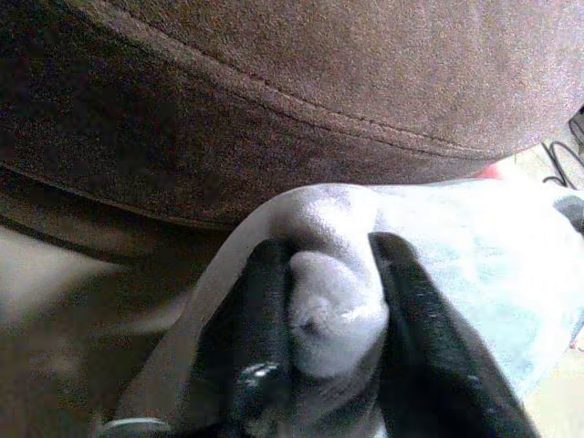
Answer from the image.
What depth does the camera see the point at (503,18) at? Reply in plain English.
From the lens, the point at (503,18) is about 0.170m away.
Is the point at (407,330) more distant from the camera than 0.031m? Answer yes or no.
yes
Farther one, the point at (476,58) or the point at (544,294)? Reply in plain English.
Of the point at (476,58) and the point at (544,294), the more distant from the viewpoint is the point at (476,58).
